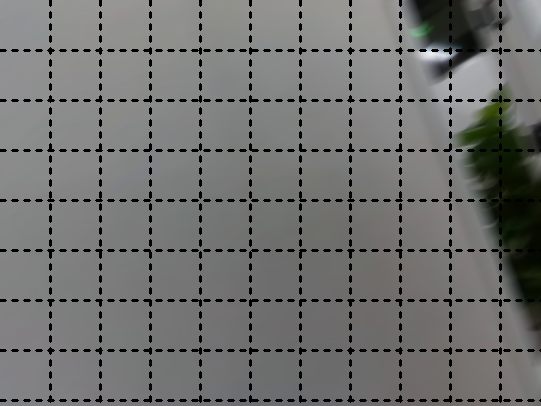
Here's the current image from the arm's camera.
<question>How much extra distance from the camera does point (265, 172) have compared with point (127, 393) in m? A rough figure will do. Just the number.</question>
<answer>0.13</answer>
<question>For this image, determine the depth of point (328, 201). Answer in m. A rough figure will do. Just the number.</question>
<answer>0.55</answer>
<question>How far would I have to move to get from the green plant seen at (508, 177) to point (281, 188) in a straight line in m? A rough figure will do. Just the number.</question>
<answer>1.44</answer>
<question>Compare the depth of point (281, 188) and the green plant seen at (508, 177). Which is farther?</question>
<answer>green plant seen at (508, 177)</answer>
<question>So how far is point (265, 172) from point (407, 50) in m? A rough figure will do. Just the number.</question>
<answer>0.35</answer>
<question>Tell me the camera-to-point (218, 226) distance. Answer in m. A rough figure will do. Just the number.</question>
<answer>0.46</answer>
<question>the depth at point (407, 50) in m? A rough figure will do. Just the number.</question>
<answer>0.72</answer>
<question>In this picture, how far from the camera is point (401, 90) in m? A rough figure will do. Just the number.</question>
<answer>0.68</answer>
